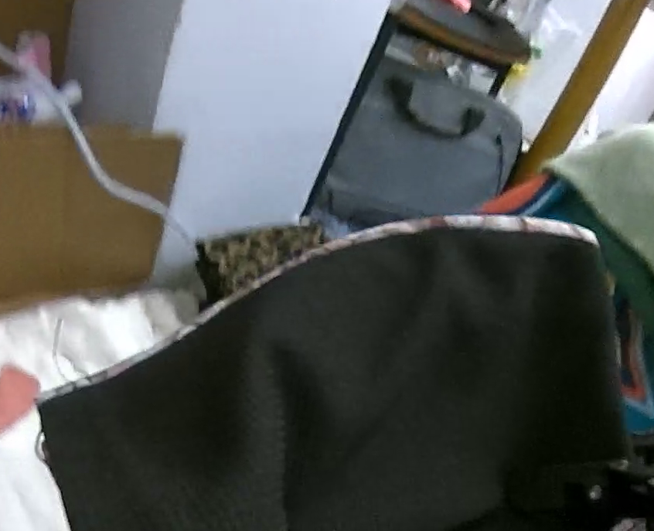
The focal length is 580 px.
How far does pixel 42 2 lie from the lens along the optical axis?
683 mm

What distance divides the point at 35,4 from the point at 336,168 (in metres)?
0.532

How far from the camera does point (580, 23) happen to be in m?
1.808

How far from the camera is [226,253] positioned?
0.625 meters

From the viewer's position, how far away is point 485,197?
1.052 meters

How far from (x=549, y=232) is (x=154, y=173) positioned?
1.449 feet

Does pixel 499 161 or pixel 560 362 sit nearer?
pixel 560 362

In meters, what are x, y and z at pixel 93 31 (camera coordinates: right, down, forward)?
(-0.280, -0.321, 0.663)

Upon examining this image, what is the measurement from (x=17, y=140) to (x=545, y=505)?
0.506 meters

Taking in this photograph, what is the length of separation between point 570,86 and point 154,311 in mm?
969

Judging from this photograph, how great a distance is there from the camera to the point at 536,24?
192.6 cm

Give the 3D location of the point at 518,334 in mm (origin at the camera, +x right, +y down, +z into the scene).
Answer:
(77, 24, 220)

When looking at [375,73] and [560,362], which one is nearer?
[560,362]

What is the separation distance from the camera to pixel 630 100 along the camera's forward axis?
2110 millimetres

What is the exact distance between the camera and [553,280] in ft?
0.744

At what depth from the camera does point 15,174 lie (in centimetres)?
49.0

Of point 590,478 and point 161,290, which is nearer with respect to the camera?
point 590,478
